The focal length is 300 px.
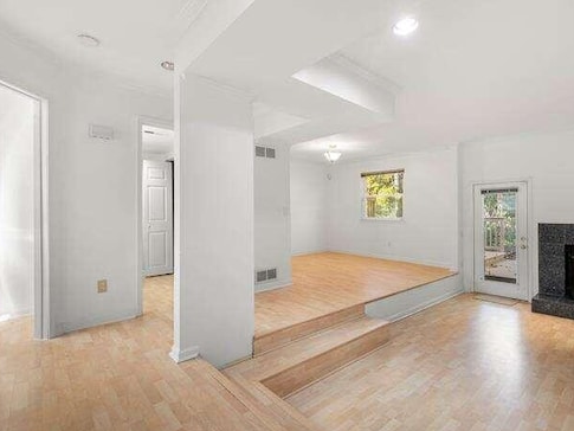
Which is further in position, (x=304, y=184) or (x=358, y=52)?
(x=304, y=184)

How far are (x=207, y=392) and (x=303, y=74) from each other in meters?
2.56

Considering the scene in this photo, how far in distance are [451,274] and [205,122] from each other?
201 inches

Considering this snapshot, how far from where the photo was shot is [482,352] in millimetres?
3216

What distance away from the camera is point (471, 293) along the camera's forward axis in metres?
5.50

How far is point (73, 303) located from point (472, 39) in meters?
4.17

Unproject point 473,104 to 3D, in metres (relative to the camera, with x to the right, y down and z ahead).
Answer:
(2.31, -1.37, 3.64)

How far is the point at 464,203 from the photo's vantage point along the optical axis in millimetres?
5671

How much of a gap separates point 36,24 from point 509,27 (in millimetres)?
3395

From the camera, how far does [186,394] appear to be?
1978 mm

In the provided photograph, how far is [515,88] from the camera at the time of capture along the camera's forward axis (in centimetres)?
311

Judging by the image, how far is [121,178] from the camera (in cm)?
321

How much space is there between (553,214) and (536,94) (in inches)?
93.0

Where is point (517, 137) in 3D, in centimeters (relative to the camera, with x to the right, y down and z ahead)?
(387, -130, 493)

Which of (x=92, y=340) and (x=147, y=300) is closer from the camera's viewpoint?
(x=92, y=340)

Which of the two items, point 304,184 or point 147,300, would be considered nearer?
point 147,300

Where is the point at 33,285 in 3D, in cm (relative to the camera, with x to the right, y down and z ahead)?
(-229, 63, 275)

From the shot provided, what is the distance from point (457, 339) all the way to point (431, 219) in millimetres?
3247

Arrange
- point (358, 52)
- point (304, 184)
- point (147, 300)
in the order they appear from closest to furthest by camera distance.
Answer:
point (358, 52), point (147, 300), point (304, 184)

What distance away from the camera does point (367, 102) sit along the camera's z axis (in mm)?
3098

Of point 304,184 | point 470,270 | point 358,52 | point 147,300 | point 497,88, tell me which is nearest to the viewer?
point 358,52

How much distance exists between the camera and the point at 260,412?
1.86m

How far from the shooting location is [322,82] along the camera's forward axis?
2.72 meters
